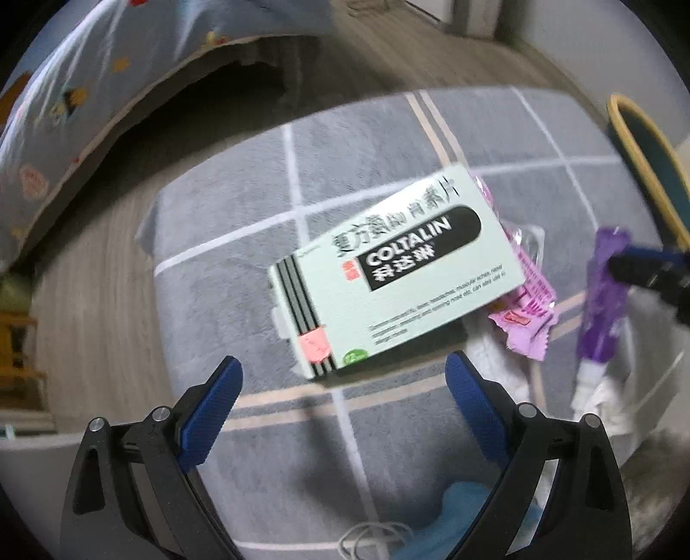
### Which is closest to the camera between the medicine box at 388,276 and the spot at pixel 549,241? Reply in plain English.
the medicine box at 388,276

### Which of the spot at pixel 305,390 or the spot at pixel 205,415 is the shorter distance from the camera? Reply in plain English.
The spot at pixel 205,415 is nearer the lens.

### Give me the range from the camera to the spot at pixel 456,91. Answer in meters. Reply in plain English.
That's 0.194 m.

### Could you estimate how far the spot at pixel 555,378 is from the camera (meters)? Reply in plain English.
Roughly 0.135 m from the viewpoint.

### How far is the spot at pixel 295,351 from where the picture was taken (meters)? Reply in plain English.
Around 0.145 m.

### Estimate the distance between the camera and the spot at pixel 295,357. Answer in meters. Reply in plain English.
Its depth is about 0.160 m.

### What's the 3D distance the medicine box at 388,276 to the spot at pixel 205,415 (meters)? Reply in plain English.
approx 0.101 m

